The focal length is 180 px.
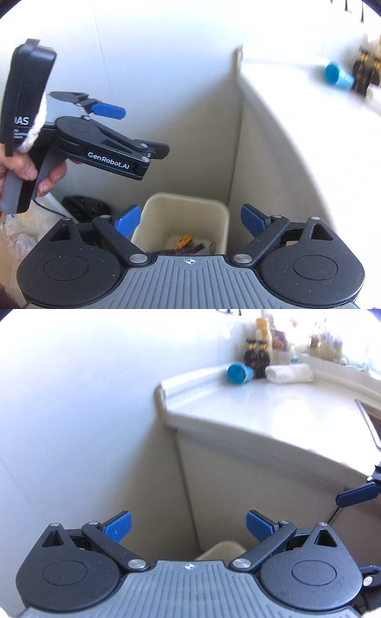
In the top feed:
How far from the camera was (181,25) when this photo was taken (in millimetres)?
279

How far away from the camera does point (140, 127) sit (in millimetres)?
453

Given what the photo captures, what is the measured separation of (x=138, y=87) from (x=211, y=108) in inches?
7.24

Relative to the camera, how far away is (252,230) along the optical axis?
104mm

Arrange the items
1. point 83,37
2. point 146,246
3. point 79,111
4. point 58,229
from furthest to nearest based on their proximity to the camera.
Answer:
point 146,246
point 83,37
point 79,111
point 58,229

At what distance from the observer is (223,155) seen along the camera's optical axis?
1.692 feet

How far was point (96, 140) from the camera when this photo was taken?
0.403 ft

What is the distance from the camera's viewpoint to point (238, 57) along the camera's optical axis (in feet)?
1.067

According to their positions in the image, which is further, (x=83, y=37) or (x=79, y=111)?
(x=83, y=37)

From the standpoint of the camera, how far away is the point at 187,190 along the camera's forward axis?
0.625 metres

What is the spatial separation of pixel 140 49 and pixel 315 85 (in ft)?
1.285

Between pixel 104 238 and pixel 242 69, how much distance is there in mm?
386

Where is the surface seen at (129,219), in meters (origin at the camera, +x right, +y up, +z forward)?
(-0.040, -0.035, 0.104)

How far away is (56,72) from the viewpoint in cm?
31.1

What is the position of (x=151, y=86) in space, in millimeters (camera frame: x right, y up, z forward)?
(-96, 176, 376)

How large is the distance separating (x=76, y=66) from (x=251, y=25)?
41.1 centimetres

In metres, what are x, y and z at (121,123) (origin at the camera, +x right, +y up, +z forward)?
(-0.193, 0.107, 0.441)

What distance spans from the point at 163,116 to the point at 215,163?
21.3 cm

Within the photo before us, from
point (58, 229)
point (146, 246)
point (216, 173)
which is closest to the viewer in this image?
point (58, 229)

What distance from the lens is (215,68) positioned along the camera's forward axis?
0.349 m

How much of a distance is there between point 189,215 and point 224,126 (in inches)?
9.84
